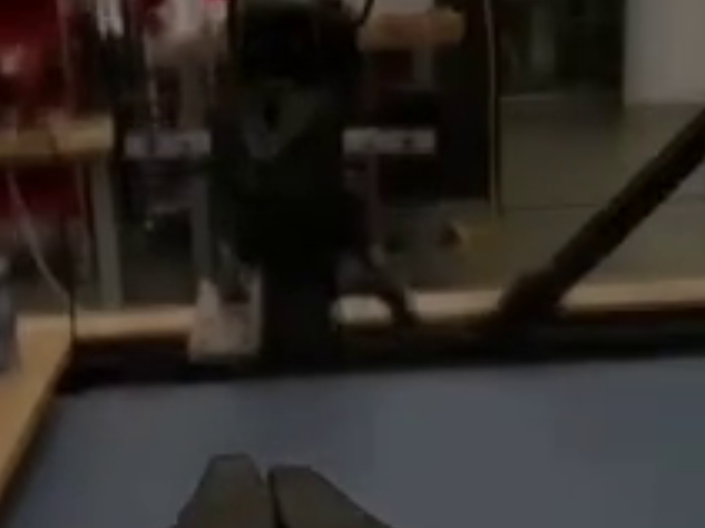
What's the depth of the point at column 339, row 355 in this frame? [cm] Roughly 77.1 cm from the viewpoint.
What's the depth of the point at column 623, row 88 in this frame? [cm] It's about 472.7 cm away.
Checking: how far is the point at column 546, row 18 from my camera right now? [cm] Maybe 461.5 cm.
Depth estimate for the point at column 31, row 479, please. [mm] Estimated at 609 mm.
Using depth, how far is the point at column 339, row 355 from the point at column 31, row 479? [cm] About 24.7 cm, straight-line.
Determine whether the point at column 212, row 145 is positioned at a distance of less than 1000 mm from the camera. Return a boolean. True
